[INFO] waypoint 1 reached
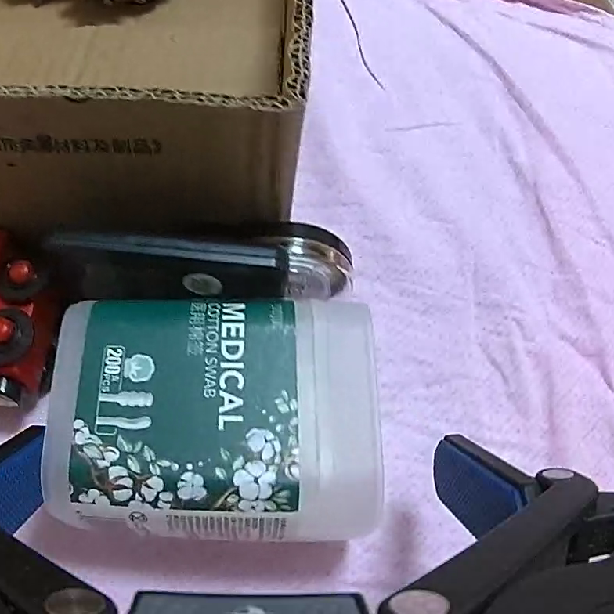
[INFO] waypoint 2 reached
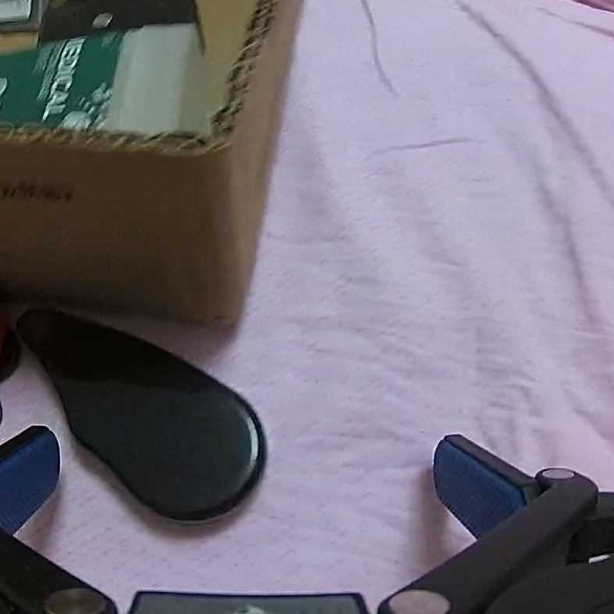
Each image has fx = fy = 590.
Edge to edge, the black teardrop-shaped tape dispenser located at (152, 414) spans 1.4 inches.
